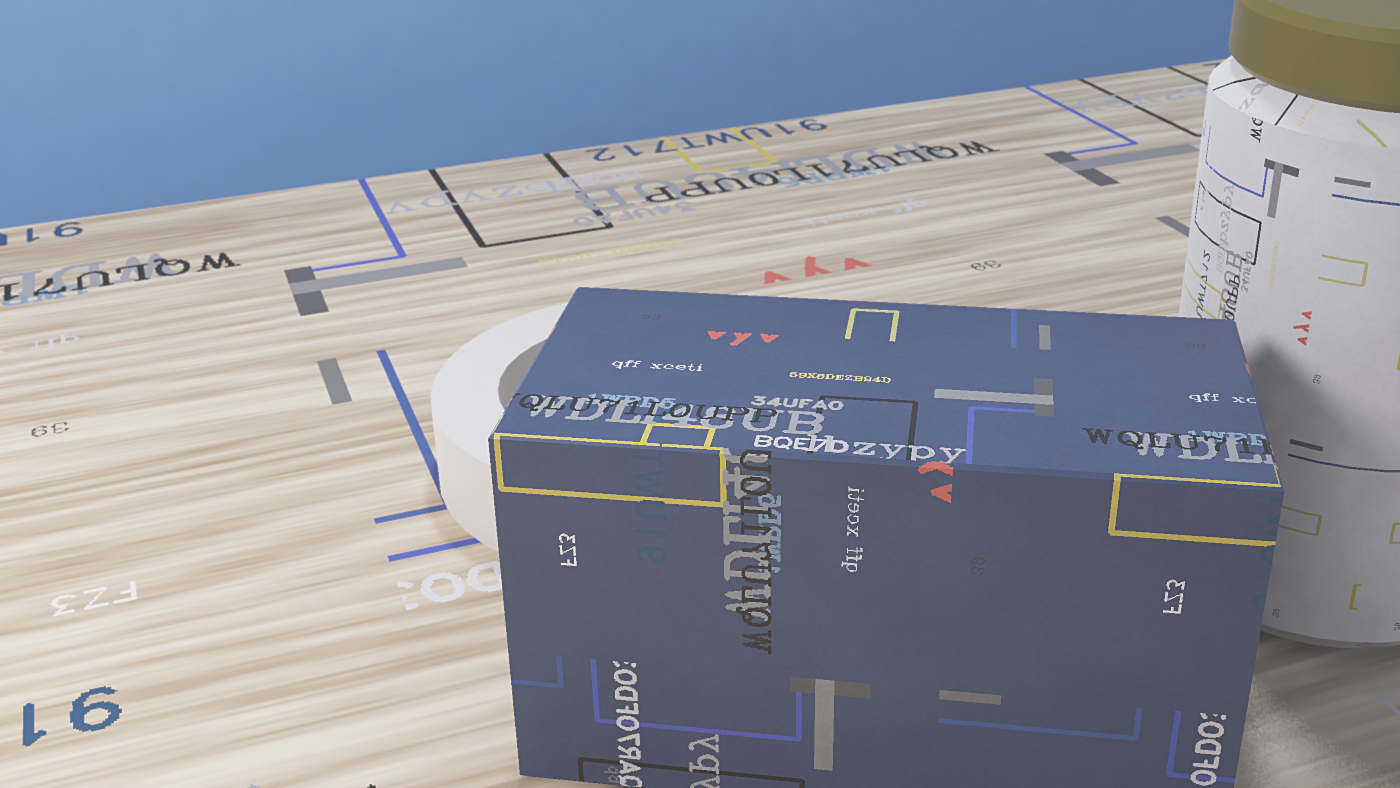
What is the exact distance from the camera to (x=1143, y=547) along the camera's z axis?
26.6 cm

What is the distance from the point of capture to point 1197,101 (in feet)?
2.241

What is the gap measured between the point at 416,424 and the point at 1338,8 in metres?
0.256

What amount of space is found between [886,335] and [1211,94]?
0.084 meters

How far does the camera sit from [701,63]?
0.752 metres

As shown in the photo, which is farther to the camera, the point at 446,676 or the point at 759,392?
the point at 446,676

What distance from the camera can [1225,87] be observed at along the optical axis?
318 mm

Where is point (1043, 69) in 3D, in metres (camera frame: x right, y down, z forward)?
(0.175, -0.165, 0.819)

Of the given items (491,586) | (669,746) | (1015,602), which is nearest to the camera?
(1015,602)

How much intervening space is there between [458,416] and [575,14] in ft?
1.214

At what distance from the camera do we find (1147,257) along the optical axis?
0.535 m

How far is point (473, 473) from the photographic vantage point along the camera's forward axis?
1.246ft

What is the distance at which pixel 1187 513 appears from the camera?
0.857 feet

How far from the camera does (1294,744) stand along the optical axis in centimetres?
31.7

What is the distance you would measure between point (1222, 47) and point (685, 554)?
66.9 centimetres

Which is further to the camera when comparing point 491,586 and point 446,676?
point 491,586

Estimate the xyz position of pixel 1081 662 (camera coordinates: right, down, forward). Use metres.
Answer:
(0.066, 0.046, 0.278)
